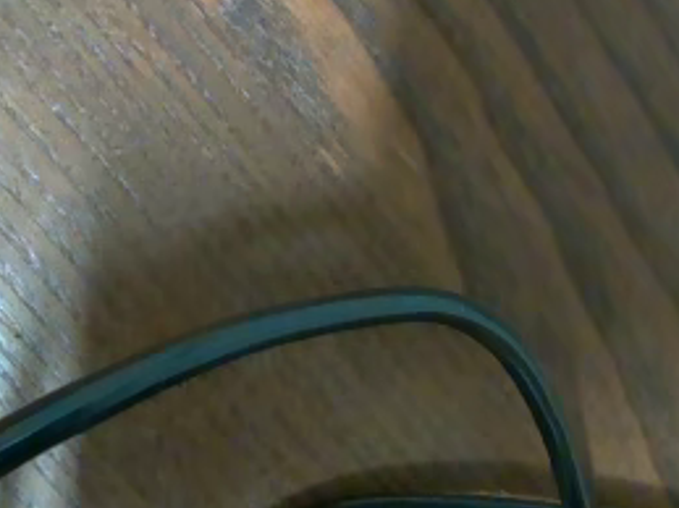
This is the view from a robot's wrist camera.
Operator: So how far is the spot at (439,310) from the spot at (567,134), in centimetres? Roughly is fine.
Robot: They're about 4 centimetres apart.
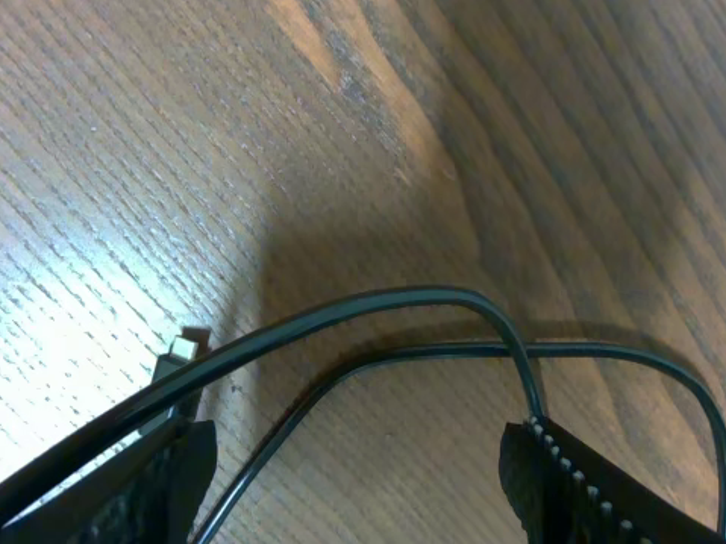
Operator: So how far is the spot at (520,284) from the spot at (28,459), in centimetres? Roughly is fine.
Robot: They're about 14 centimetres apart.
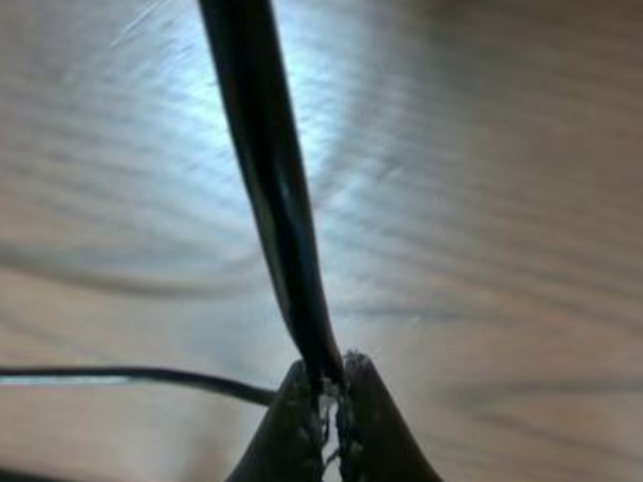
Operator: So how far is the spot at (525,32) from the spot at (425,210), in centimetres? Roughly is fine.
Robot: They're about 5 centimetres apart.
